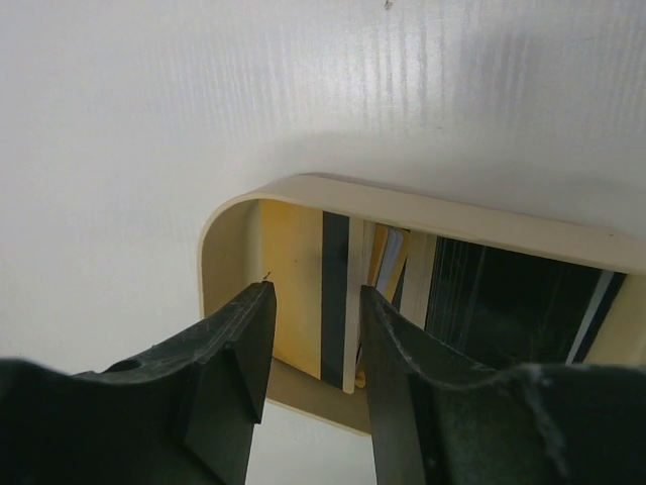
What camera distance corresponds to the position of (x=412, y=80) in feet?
0.51

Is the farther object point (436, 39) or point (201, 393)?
point (436, 39)

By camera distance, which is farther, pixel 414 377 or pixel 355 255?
pixel 355 255

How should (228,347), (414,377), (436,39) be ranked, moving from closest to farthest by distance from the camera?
(414,377) → (228,347) → (436,39)

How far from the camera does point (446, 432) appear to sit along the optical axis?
0.05 metres

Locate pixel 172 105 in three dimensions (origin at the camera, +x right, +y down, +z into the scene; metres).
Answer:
(-0.078, -0.071, 0.202)

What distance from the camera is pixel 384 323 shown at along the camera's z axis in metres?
0.10

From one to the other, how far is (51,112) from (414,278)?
0.756ft

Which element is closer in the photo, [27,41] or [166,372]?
[166,372]

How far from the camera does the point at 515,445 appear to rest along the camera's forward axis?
3.3 cm

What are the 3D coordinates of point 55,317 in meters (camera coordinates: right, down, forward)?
(-0.213, 0.058, 0.313)

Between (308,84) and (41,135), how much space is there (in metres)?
0.18

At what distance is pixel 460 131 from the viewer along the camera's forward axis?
157 mm

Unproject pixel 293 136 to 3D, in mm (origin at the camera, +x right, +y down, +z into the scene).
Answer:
(-14, -50, 184)

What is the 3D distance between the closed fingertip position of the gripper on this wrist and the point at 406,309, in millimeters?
48

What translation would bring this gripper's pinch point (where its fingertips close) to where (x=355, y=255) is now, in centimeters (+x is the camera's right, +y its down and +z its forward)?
(1.8, -1.2, 2.2)

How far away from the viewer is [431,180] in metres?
0.17

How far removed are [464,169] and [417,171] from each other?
0.063ft

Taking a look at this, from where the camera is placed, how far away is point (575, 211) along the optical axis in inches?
5.95

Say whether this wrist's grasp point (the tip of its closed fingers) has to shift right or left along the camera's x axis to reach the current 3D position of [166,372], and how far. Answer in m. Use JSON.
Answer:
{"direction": "left", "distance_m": 0.021}

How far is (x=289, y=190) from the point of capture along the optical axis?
158 mm

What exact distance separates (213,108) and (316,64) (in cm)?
5.8

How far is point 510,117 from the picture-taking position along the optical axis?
0.15m

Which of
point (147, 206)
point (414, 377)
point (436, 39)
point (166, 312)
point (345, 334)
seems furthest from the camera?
point (166, 312)

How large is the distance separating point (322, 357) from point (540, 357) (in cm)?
9.7

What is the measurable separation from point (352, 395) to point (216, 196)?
0.12 metres

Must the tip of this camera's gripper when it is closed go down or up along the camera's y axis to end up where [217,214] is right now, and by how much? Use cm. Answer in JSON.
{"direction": "up", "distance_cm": 2.9}
